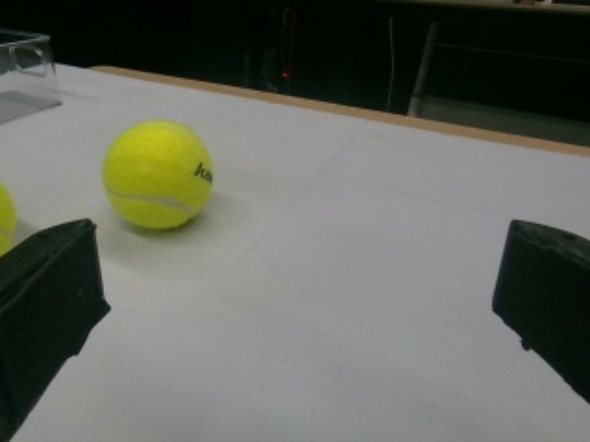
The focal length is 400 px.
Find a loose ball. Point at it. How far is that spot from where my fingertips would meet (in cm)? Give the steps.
Where the fingertips would meet: pixel (295, 245), depth ≈ 11.2 cm
Loose ball: pixel (154, 171), depth ≈ 21.6 cm
Ahead = object depth − fingertip depth = 21.6 − 11.2 = 10.4 cm
Right of the fingertips ≈ -6.8 cm
Down from the fingertips ≈ -3.4 cm
Total distance = √(ahead² + right² + down²) = √(10.4² + (-6.8)² + (-3.4)²) = 12.9 cm
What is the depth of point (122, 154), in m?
0.220
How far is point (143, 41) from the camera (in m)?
1.258
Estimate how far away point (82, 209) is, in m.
0.273
